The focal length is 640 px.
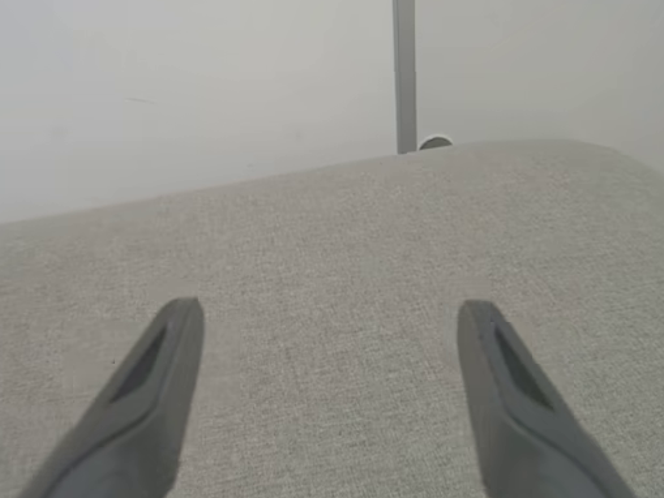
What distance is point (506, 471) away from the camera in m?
0.084

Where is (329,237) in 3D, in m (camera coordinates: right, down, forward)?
(-0.001, -0.007, 0.378)

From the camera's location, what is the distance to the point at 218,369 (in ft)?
0.963

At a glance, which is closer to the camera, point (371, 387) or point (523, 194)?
point (371, 387)

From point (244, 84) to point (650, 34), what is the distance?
48.5 cm

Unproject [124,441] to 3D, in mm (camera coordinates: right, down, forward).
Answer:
(-26, 24, 84)

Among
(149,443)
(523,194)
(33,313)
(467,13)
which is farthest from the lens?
(467,13)

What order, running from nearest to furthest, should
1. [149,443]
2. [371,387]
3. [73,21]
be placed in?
[149,443], [371,387], [73,21]

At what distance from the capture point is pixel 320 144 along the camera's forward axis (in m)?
0.642

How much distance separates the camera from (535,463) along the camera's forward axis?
0.257 feet

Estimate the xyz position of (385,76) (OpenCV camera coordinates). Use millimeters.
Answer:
(53, -167, 620)

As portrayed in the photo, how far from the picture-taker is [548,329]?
11.97 inches

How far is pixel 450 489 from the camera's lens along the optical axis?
0.240 m

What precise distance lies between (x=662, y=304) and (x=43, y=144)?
50.9cm

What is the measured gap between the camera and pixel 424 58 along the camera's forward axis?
0.691 m

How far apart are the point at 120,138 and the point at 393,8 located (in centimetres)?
28.0

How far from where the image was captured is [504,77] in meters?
0.728

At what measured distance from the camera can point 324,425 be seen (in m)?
0.267

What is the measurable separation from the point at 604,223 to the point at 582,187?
4.7 centimetres

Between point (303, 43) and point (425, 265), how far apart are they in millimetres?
316

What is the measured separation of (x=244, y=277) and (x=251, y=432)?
0.102m

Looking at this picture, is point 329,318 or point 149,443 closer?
point 149,443

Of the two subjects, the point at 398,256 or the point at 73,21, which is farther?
the point at 73,21
